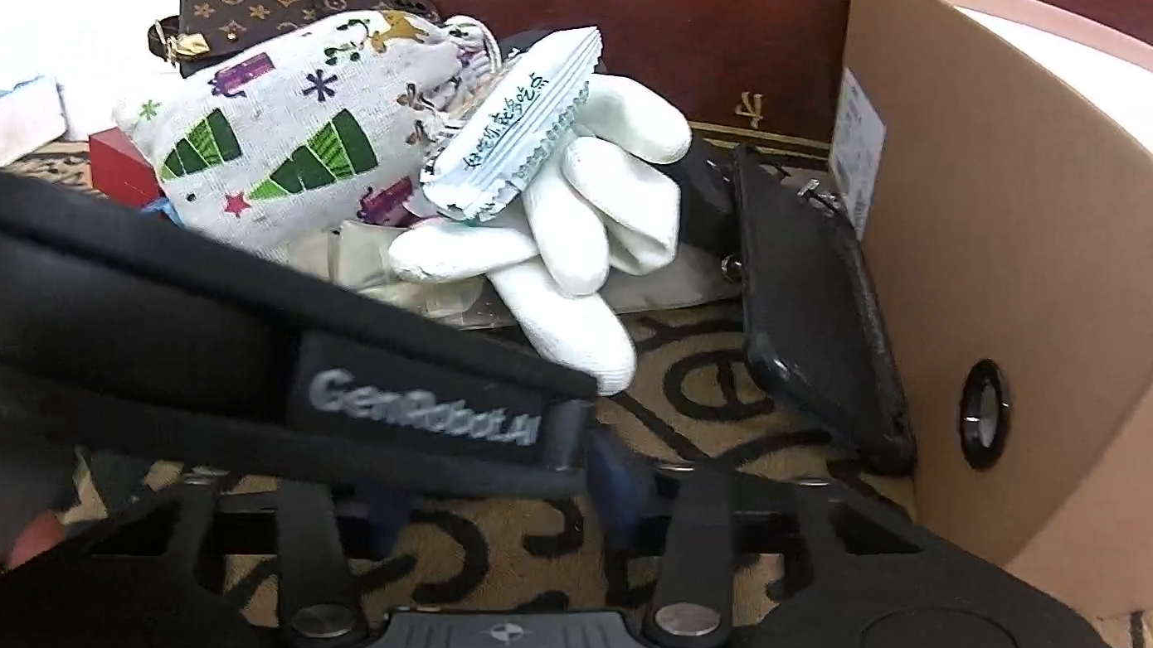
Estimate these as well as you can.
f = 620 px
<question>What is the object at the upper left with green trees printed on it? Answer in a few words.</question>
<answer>A white fabric drawstring pouch</answer>
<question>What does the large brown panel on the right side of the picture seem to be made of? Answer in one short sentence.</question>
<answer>It seems to be made of cardboard.</answer>
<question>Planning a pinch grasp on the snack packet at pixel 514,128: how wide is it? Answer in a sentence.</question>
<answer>The span of the snack packet at pixel 514,128 from edge to edge is 0.02 m.</answer>
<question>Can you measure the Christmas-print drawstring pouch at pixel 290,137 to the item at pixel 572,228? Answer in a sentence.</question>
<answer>A string stretched from the Christmas-print drawstring pouch at pixel 290,137 to the item at pixel 572,228 would measure 0.10 m.</answer>
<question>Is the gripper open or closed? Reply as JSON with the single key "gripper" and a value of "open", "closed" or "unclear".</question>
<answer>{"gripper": "unclear"}</answer>
